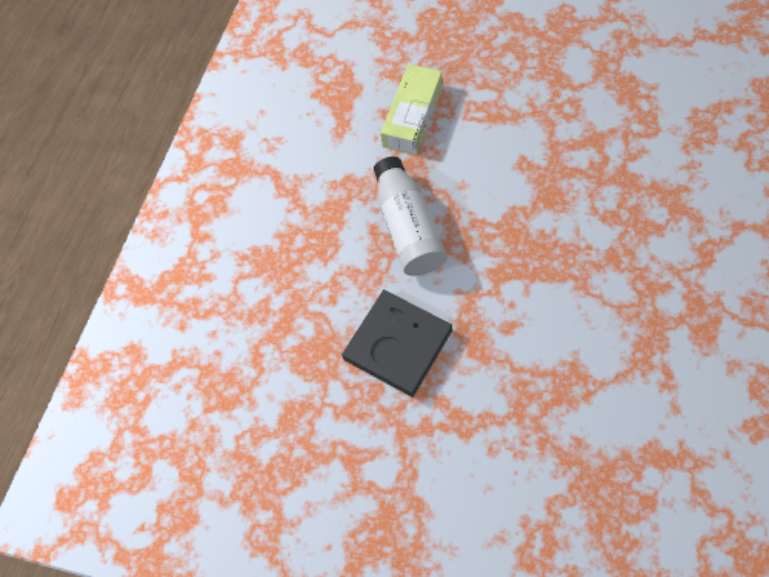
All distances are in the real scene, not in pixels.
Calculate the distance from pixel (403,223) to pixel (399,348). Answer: about 0.12 meters
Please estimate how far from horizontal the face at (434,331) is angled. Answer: about 1 deg
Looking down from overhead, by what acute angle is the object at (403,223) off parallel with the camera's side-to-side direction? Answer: about 72 deg
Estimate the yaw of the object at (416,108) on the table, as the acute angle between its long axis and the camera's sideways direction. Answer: about 72 deg
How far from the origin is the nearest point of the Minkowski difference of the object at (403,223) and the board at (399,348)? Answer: about 0.02 meters
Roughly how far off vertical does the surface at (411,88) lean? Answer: about 90 deg
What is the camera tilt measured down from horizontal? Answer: about 66 deg
